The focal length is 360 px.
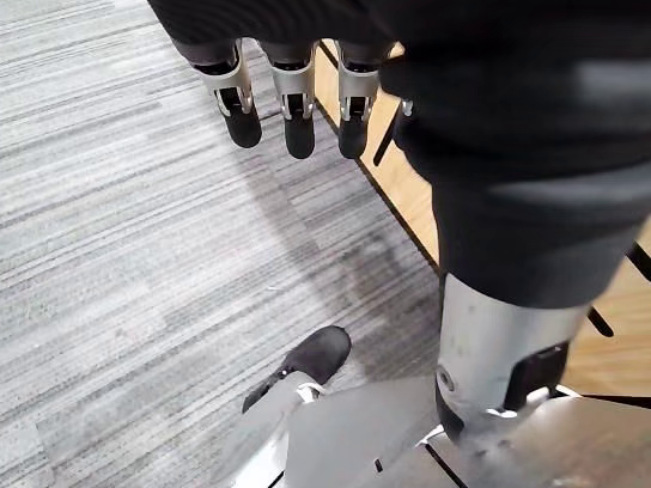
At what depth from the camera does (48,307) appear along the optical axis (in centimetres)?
60.1

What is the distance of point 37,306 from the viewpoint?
0.60 meters

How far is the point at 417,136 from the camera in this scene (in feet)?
0.23

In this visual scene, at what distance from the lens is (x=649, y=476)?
0.09 metres

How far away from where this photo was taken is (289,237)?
70.6 centimetres

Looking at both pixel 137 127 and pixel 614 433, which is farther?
pixel 137 127

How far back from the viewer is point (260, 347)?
2.055 ft

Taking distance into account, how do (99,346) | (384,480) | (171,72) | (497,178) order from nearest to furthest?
(497,178)
(384,480)
(99,346)
(171,72)

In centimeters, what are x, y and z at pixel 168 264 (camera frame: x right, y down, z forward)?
(-27.9, 3.7, 65.3)

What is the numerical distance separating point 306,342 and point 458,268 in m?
0.52

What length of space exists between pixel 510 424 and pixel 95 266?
2.274ft

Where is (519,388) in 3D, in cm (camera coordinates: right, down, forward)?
(5.0, 3.7, 9.3)

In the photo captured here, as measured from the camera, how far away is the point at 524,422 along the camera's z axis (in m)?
0.12

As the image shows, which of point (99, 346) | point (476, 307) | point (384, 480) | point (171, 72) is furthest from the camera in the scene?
point (171, 72)

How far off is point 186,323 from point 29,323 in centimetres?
23.9

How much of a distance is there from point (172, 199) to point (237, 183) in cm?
12.4

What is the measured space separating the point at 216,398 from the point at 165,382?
8.3 centimetres

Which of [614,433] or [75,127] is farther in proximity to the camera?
[75,127]

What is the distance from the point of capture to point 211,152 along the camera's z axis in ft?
2.46

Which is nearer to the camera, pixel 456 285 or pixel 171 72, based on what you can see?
pixel 456 285

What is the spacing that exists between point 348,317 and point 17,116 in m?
0.76

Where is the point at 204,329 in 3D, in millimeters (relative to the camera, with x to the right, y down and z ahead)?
(-205, 145, 622)

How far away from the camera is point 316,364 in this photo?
0.54m
